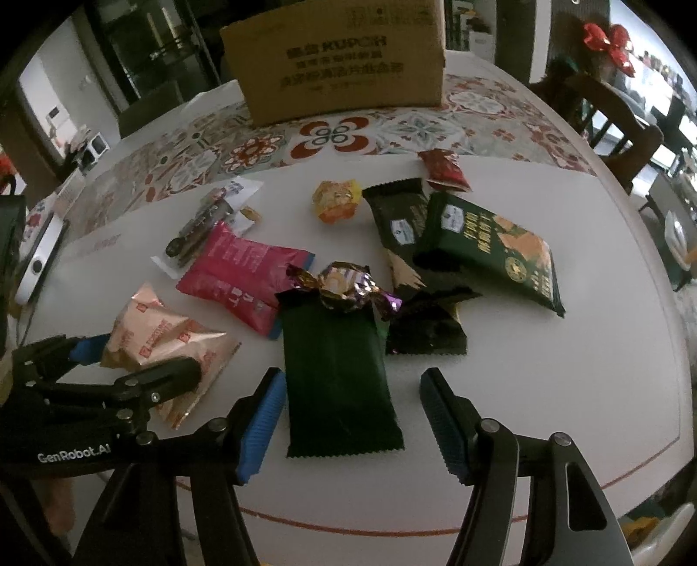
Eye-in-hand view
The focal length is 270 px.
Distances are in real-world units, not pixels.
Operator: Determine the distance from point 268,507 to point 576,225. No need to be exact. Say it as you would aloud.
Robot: Twenty-eight centimetres
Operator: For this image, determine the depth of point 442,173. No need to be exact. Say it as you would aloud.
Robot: Sixteen centimetres
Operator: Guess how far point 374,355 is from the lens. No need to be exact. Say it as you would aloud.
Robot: Twelve centimetres
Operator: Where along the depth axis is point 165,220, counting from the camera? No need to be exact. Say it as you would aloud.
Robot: Twenty-two centimetres
